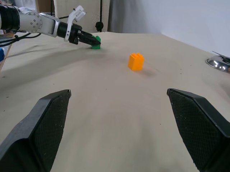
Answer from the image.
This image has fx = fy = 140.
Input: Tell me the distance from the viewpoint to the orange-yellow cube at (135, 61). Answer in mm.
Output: 397 millimeters
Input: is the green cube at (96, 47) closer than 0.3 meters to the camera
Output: no
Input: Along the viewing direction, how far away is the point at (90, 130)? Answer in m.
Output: 0.219 meters
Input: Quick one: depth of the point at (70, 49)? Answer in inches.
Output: 19.7 inches
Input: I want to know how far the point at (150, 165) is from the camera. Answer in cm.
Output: 17.8 centimeters
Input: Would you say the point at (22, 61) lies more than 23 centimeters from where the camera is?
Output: yes
